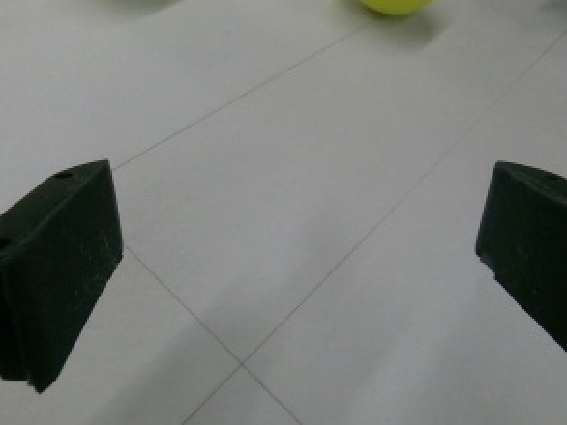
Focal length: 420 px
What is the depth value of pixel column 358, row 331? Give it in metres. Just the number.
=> 0.144
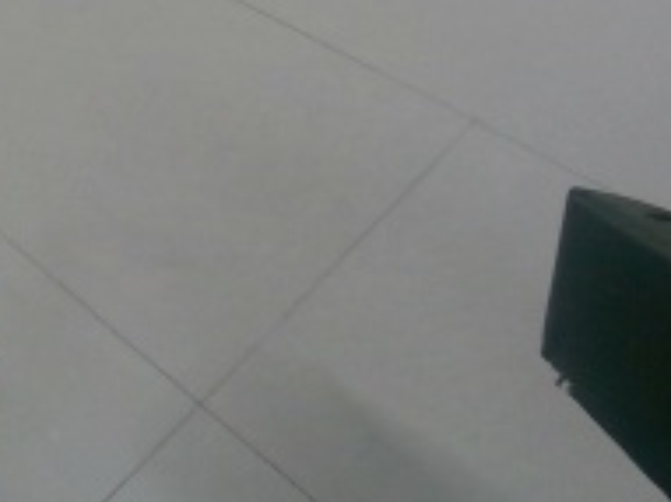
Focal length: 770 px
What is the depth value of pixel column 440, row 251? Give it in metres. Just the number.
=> 0.160
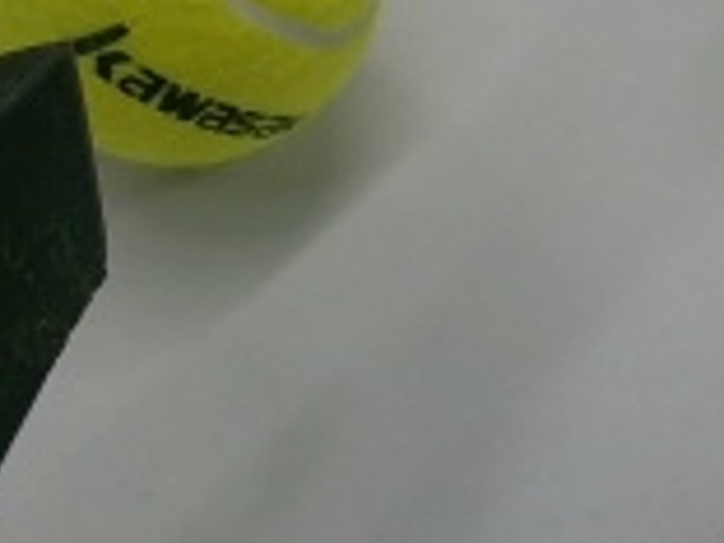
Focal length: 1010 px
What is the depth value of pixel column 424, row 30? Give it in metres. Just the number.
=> 0.197
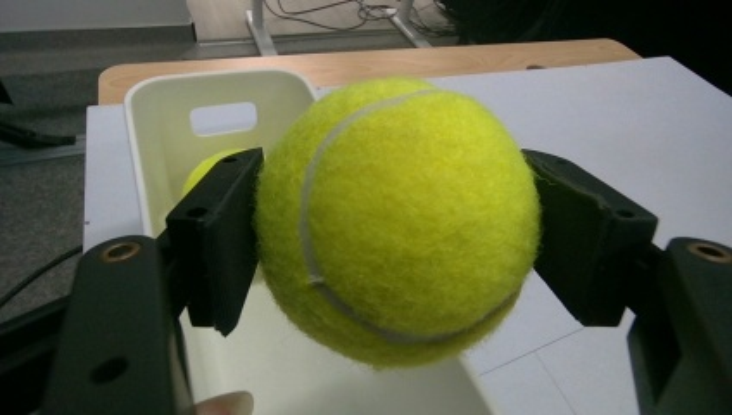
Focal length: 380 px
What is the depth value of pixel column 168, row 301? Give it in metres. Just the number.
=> 0.064
